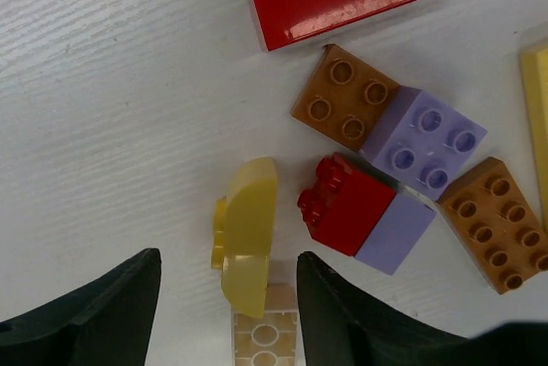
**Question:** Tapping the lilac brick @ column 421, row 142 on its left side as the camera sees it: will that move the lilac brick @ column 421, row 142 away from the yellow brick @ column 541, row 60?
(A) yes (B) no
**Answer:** (B) no

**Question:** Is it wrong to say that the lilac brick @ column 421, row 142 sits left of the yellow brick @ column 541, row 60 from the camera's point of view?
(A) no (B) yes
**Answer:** (A) no

